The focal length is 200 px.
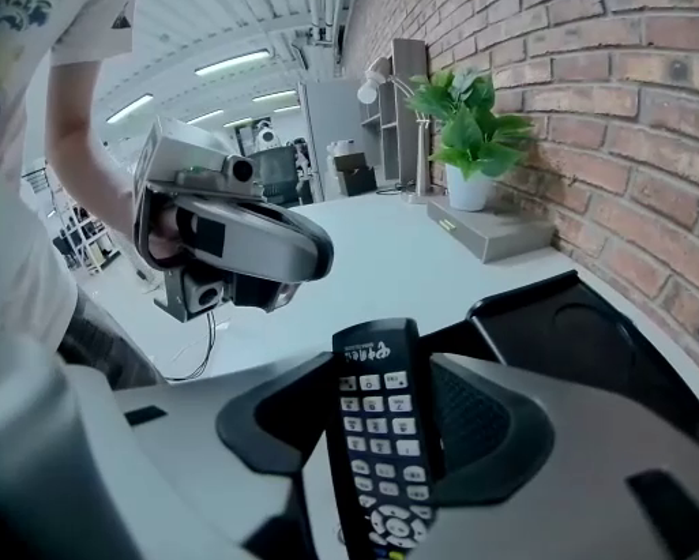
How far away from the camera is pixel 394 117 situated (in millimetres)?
799

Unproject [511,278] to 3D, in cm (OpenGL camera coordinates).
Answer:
(25.1, -0.4, -26.4)

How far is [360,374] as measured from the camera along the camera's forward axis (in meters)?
0.099

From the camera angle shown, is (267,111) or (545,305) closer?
(545,305)

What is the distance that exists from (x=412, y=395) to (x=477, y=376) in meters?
0.033

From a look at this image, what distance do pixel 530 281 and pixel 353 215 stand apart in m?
0.464

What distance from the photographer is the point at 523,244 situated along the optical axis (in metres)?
0.292

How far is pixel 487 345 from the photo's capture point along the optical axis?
0.133 m

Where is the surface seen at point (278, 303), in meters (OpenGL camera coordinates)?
(-0.061, -0.020, -0.177)

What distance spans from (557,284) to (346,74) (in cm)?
364.7

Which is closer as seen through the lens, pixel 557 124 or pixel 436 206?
pixel 557 124

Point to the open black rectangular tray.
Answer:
[596, 333]

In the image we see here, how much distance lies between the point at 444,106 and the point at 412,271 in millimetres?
361

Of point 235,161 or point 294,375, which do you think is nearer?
point 294,375

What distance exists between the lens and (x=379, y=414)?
90 mm

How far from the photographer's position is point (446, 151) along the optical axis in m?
0.277

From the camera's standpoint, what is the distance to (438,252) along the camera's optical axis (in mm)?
356

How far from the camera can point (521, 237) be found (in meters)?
0.284
